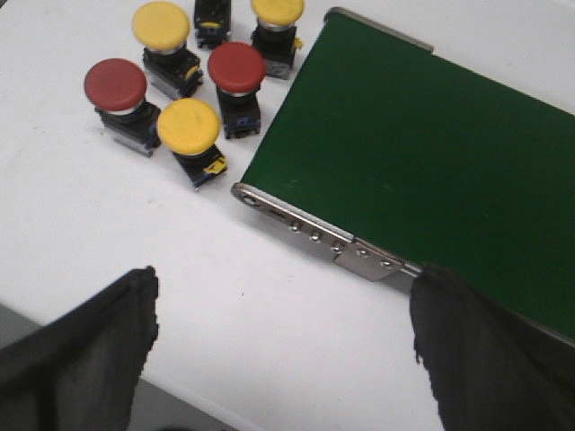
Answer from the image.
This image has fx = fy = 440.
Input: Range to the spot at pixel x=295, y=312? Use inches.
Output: About 12.5 in.
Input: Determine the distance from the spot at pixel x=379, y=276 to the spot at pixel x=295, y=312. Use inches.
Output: About 2.6 in.
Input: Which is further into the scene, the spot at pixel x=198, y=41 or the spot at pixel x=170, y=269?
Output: The spot at pixel x=198, y=41.
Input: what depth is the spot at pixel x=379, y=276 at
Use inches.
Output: About 12.0 in.
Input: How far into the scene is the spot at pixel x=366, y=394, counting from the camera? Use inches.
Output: About 12.0 in.
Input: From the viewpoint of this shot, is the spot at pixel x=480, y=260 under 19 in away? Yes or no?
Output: Yes.
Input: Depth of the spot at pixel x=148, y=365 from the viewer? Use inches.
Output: About 11.7 in.
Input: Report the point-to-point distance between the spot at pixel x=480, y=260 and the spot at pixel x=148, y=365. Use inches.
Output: About 8.8 in.
